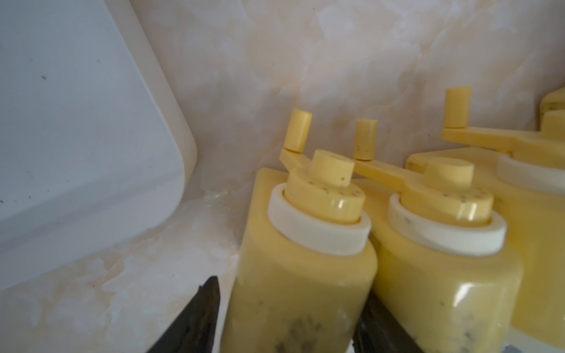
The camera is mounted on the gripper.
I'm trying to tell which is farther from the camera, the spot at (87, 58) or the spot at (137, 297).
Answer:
Between the spot at (137, 297) and the spot at (87, 58), the one that lies farther from the camera is the spot at (137, 297).
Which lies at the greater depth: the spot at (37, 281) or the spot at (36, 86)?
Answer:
Ranking the spot at (37, 281) and the spot at (36, 86) by depth, the farther comes out as the spot at (37, 281).
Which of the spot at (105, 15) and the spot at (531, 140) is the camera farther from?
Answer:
When the spot at (105, 15) and the spot at (531, 140) are compared by camera distance, the farther is the spot at (105, 15).
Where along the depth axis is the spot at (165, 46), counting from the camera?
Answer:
The spot at (165, 46) lies at roughly 115mm from the camera.
